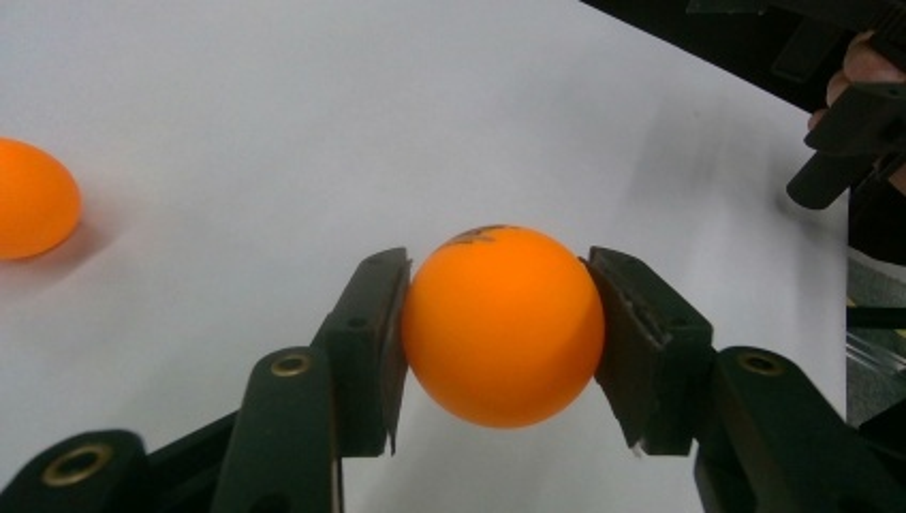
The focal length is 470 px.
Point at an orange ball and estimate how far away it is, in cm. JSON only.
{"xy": [501, 308], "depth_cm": 7.0}
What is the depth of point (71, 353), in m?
0.15
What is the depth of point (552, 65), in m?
0.32
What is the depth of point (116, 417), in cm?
14.2
